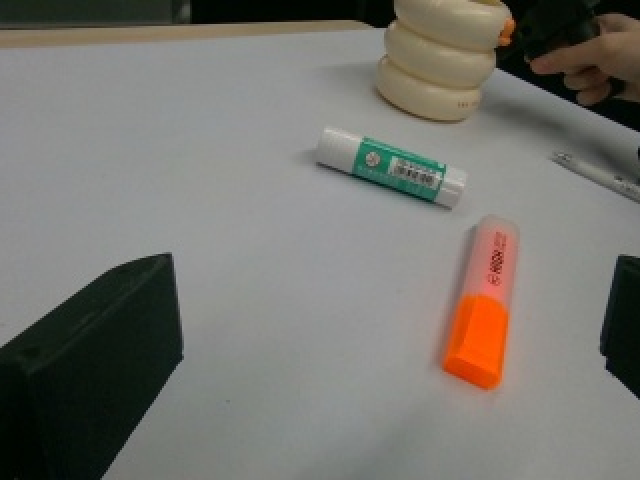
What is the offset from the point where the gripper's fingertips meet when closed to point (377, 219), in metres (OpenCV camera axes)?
(0.017, -0.020, 0.150)

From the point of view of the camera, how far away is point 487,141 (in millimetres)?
379

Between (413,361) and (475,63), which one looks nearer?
(413,361)

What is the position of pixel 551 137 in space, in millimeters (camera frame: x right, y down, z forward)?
(231, -103, 417)

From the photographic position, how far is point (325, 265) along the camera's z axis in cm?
22.4

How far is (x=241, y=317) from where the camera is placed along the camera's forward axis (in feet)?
0.63

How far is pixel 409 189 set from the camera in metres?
0.28

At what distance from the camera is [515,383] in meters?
0.19

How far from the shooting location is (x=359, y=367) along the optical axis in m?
0.18

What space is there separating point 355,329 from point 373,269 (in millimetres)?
43

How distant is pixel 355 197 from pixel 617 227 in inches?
8.05

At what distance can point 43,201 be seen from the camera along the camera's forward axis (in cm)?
22.3

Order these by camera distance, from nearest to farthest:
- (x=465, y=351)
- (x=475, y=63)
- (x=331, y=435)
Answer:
(x=331, y=435) → (x=465, y=351) → (x=475, y=63)

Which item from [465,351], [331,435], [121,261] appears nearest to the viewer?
[331,435]

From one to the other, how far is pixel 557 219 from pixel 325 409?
23.2 cm

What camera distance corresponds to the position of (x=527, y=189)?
326mm

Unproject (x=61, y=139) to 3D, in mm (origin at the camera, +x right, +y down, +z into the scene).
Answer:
(-151, -59, 265)

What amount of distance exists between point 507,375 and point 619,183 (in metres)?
0.26

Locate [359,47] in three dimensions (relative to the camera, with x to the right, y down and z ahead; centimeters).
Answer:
(4.6, -22.6, 50.5)

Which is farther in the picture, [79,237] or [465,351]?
[79,237]

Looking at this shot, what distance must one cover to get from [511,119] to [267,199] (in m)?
0.30

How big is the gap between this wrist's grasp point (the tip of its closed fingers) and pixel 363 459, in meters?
0.08

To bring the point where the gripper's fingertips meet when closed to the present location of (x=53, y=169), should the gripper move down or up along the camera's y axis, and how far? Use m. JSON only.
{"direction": "up", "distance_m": 0.046}

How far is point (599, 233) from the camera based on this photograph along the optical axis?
0.30 m

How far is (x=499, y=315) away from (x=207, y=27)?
486mm

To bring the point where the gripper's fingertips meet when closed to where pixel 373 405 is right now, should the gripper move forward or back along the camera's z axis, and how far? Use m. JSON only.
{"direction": "forward", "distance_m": 0.057}

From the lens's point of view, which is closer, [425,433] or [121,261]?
[425,433]
